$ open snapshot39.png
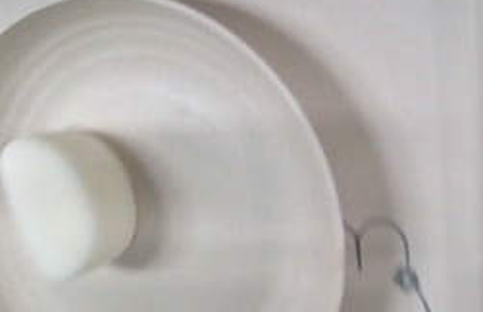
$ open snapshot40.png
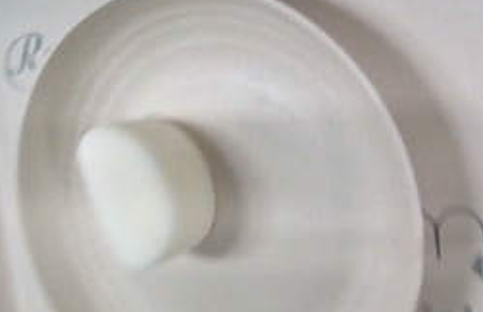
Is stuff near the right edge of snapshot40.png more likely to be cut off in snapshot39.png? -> no
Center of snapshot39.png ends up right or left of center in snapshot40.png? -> right
